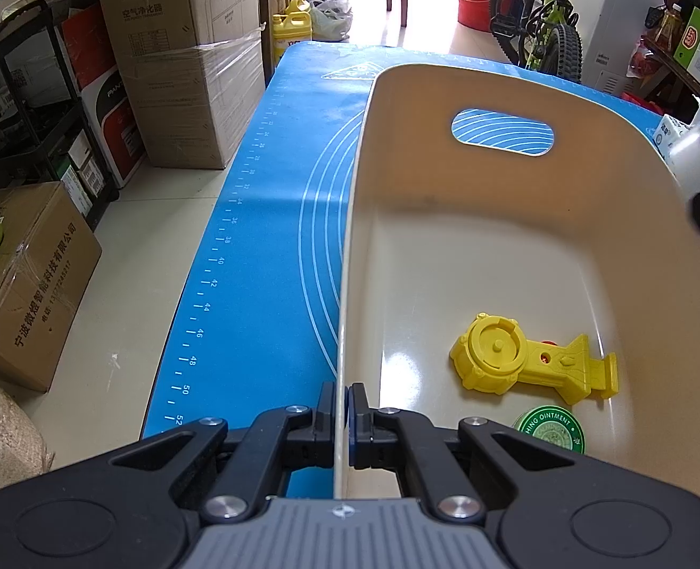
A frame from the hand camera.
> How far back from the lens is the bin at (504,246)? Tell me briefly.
The distance between the lens and the bin at (504,246) is 293 millimeters.
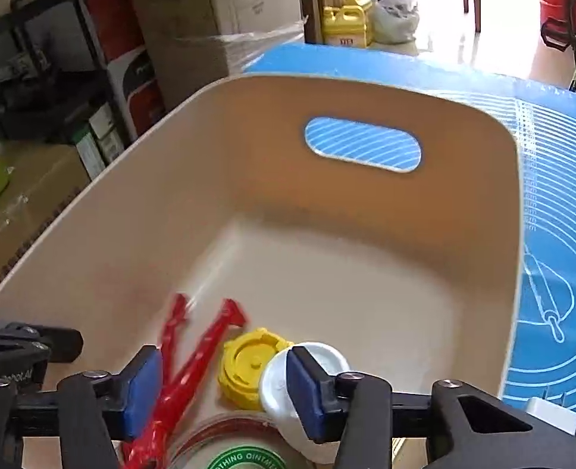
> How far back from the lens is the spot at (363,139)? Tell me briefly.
The distance between the lens and the spot at (363,139) is 425 millimeters.
